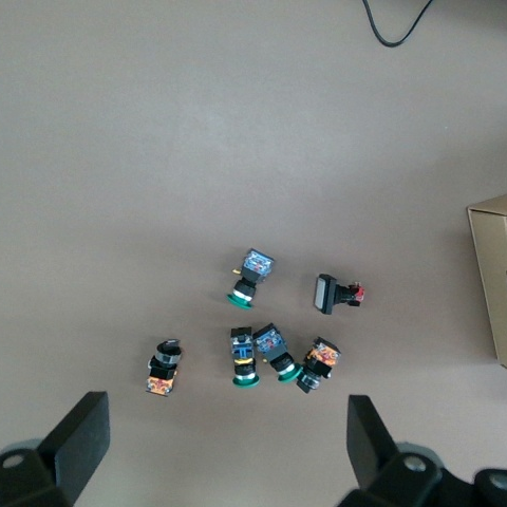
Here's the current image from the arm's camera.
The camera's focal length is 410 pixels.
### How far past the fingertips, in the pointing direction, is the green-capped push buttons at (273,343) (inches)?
approximately 15.1 inches

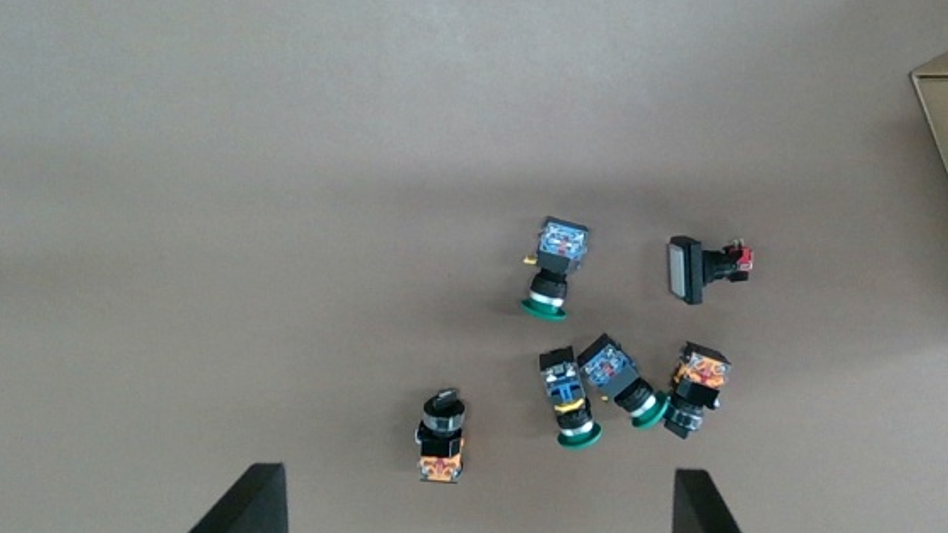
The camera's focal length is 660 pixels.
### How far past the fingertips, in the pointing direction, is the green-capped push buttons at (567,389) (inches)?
approximately 13.9 inches

